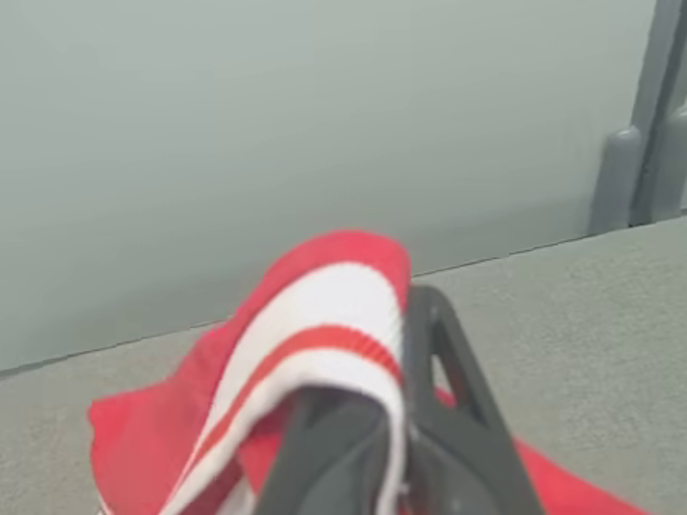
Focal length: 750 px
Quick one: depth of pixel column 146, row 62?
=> 61.5 centimeters
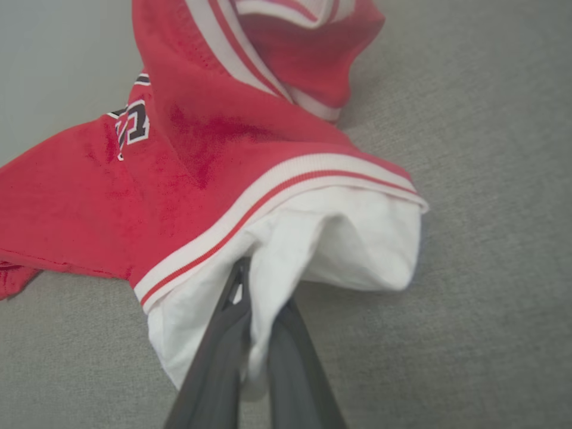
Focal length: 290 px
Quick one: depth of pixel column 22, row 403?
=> 16.5 centimeters
